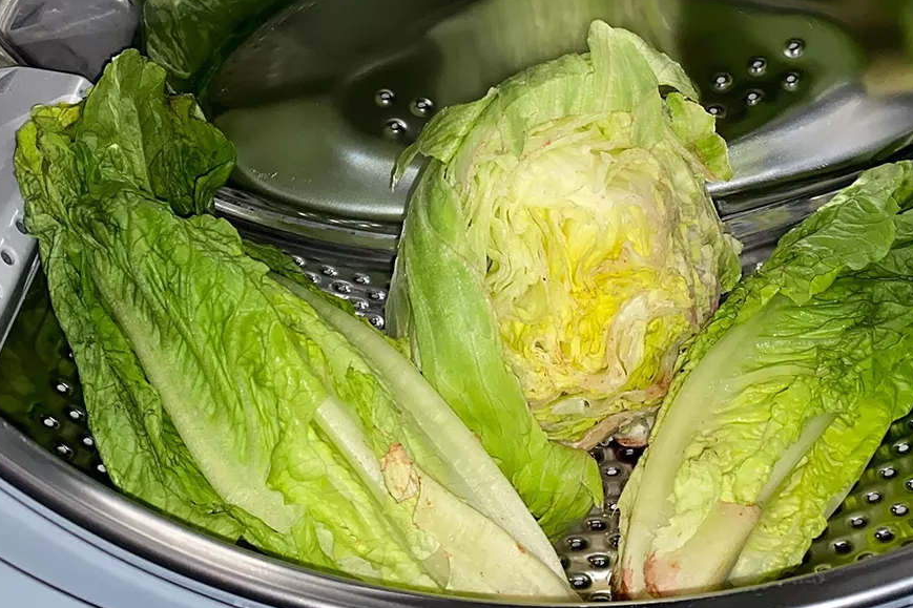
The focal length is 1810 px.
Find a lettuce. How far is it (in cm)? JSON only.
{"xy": [248, 365], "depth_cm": 55.5}
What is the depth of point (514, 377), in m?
0.602
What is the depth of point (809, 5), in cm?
68.0
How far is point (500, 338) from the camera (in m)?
0.606
